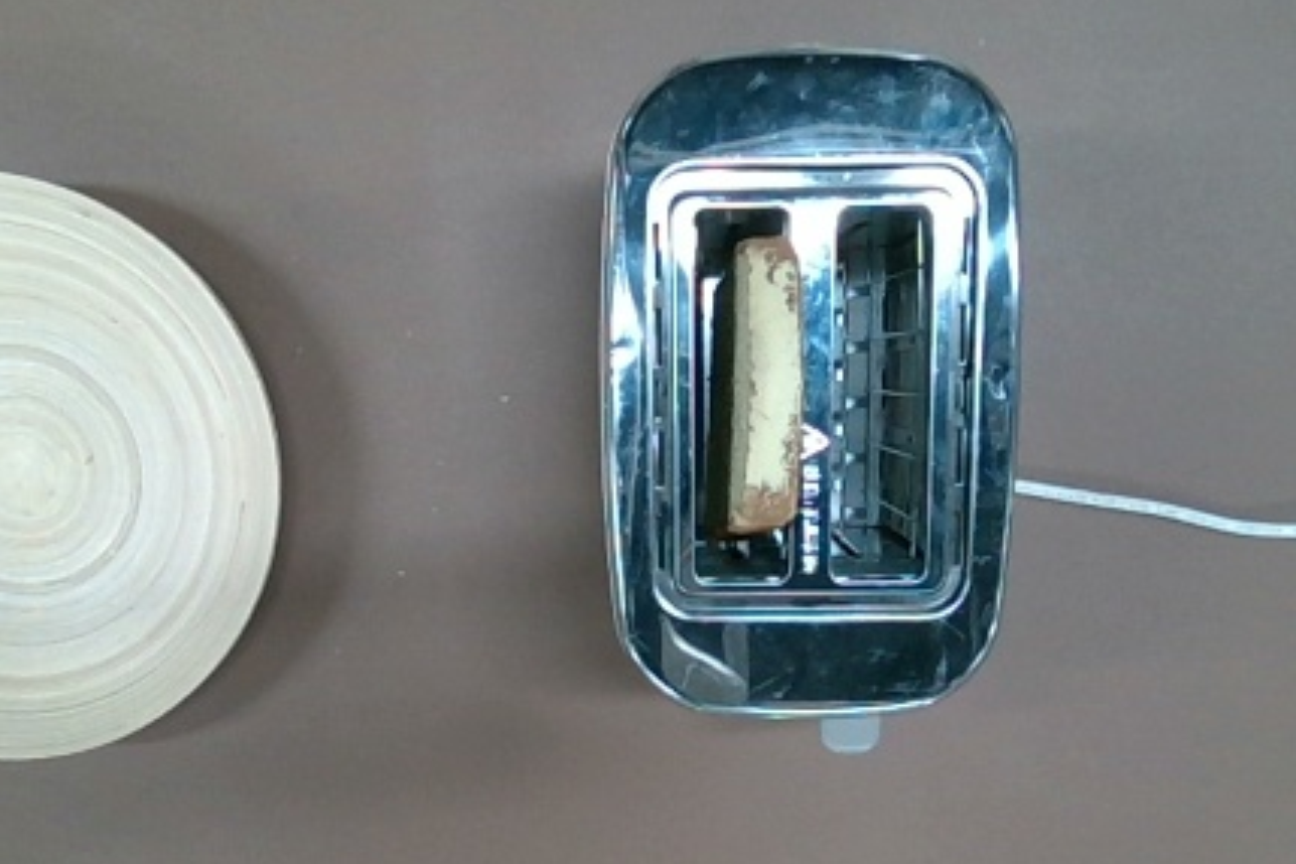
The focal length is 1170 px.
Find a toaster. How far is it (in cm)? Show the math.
Location: (814, 382)
Edge pixels: (811, 52), (811, 711)
Size in pixels = 711 − 52 = 659 px
Real size ≈ 24.4 cm
Distance = focal length × real size ÷ size in pixels = 1170 × 24.4 ÷ 659 = 43.3 cm
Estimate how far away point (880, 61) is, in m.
0.416
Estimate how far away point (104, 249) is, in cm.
57.7
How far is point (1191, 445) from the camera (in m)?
0.610
